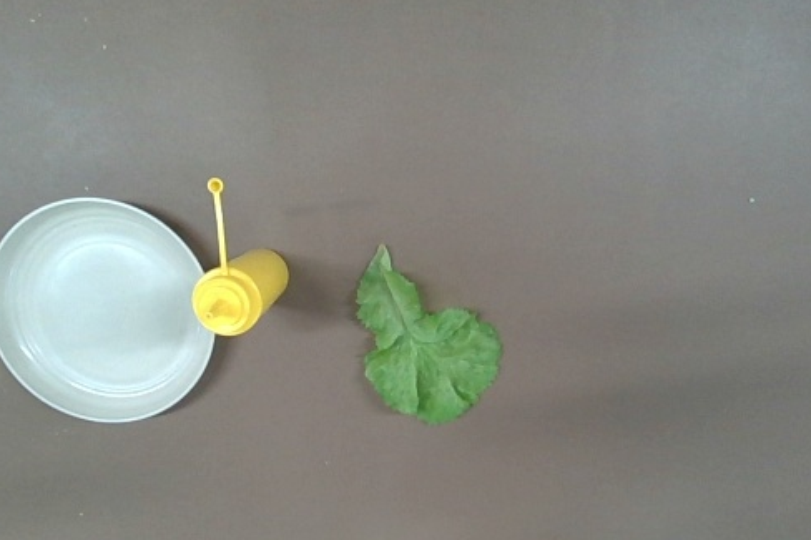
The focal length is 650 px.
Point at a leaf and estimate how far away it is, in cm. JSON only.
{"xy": [432, 363], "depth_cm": 58.7}
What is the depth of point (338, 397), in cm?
60.2
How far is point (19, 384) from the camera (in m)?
0.593
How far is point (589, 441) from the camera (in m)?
0.617
